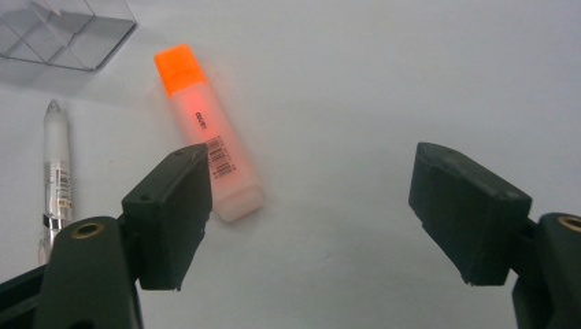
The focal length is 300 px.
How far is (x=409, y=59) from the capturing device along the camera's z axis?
0.621 ft

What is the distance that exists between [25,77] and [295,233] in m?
0.23

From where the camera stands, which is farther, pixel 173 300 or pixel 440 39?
pixel 440 39

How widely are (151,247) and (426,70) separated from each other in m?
0.18

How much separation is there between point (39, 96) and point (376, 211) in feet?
0.75

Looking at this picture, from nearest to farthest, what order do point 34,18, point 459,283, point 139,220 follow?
point 139,220, point 459,283, point 34,18

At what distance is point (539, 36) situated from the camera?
19.1cm

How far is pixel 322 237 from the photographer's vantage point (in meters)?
0.14

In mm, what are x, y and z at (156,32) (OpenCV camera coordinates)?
(-102, -101, 226)

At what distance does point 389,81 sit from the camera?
181mm

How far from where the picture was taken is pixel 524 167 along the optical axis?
145 millimetres

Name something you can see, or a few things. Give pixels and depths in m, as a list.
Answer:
- highlighter [214,136]: 0.150 m

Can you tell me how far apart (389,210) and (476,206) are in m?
0.07

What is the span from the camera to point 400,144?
15.7cm

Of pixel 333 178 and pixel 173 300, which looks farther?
pixel 333 178

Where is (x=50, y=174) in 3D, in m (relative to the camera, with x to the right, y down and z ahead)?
(-0.126, 0.006, 0.155)

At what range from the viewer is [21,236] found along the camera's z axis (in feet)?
0.48

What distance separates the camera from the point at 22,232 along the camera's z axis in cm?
14.9
